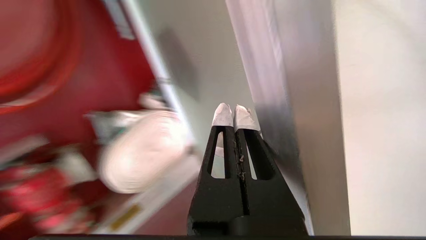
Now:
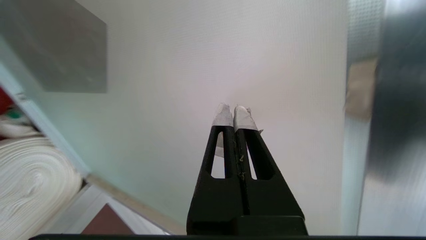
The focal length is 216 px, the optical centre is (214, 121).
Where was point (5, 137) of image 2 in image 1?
[150, 107]
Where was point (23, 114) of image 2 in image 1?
[162, 94]
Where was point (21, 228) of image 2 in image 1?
[152, 171]
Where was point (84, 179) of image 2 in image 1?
[192, 148]
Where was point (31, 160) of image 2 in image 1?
[163, 126]
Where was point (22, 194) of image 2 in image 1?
[155, 148]
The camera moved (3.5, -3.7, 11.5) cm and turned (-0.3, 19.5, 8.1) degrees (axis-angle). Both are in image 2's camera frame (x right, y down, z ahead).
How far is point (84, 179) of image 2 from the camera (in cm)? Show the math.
Same point in image 1: (192, 148)
Lens distortion: small
With the camera's turn undone = (192, 148) rotated by (0.3, -19.5, -8.1) degrees = (117, 158)
Parallax in x = 117 - 84 = 33 px
Pixels from centre = 117 - 214 = -97 px
Depth = (focal length * move right - pixels from centre * move ahead) / parallax = (216 * 3.5 - (-97) * 11.5) / 33 = (756 - (-1115.5)) / 33 = 1871.5 / 33 = 56.7 cm
